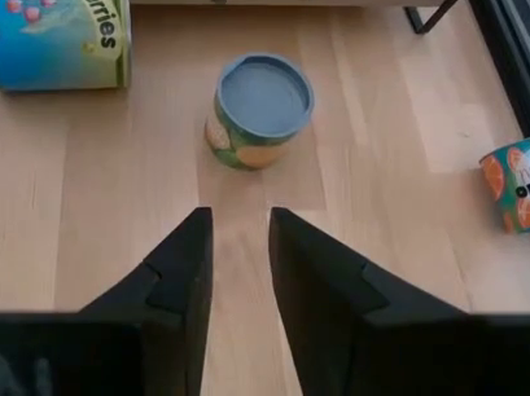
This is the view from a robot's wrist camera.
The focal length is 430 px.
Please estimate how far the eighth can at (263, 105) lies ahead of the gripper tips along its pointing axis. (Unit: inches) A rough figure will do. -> 7 inches.
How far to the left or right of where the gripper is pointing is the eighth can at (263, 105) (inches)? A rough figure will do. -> Right 1 inch.
